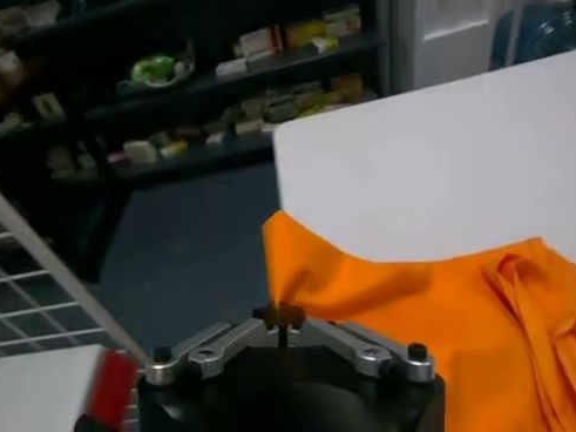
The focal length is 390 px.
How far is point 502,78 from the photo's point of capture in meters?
0.572

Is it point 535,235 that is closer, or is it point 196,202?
point 535,235

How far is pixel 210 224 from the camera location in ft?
5.595

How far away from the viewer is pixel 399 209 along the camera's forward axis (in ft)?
1.419

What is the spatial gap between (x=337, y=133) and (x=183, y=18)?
146.4 centimetres

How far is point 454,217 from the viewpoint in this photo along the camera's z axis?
0.408m

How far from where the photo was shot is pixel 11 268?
5.790 feet

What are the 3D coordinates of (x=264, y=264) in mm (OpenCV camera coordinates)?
(-94, 189, 1495)

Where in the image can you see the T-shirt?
(433, 317)

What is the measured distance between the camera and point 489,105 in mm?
533

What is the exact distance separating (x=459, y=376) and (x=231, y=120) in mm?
1794

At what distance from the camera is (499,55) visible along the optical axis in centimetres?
166.3

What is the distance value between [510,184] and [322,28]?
4.819 ft

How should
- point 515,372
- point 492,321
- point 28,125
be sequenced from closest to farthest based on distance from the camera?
point 515,372
point 492,321
point 28,125

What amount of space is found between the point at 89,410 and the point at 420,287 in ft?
1.094

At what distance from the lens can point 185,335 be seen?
133.2 cm

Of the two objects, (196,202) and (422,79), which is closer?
(422,79)

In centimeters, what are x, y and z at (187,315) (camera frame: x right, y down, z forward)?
(-37.4, 36.5, 139.1)
